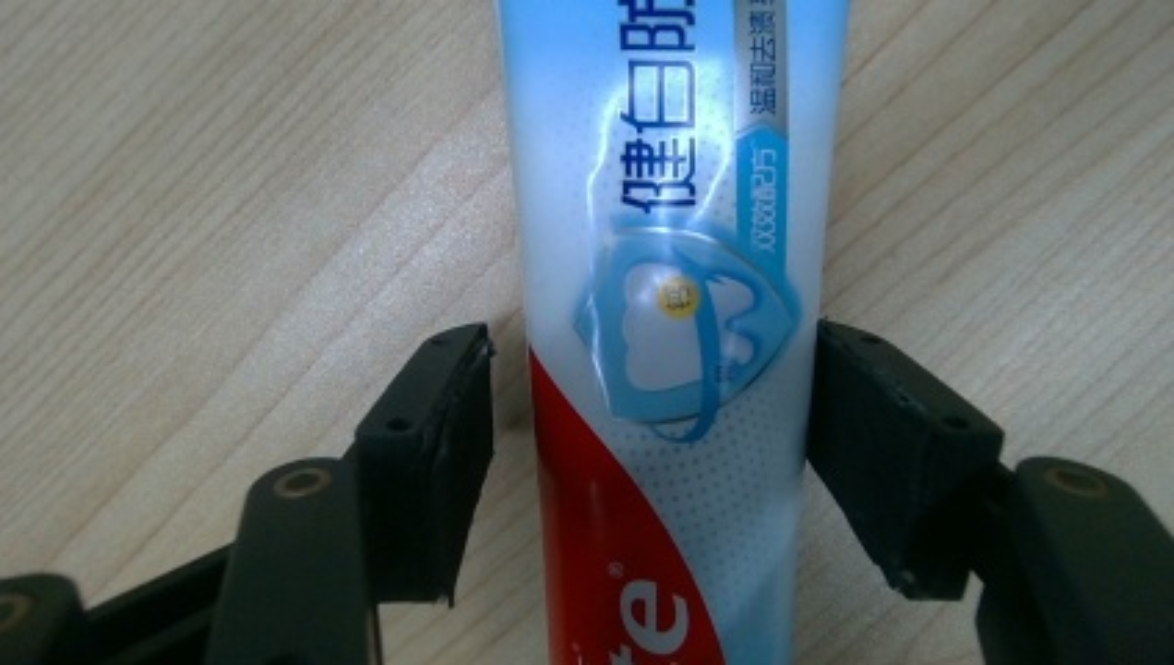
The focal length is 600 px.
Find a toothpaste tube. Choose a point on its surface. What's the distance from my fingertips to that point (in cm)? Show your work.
Where the fingertips would meet: pixel (638, 372), depth ≈ 11.4 cm
Toothpaste tube: pixel (674, 92), depth ≈ 7.8 cm
Forward = object depth - fingertip depth = 7.8 - 11.4 = -3.6 cm
Right of the fingertips ≈ 0.2 cm
Down from the fingertips ≈ -3.9 cm
Straight-line distance = √(forward² + right² + down²) = √((-3.6)² + 0.2² + (-3.9)²) = 5.3 cm
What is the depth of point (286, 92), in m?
0.10
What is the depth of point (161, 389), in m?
0.12
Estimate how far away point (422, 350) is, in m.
0.08
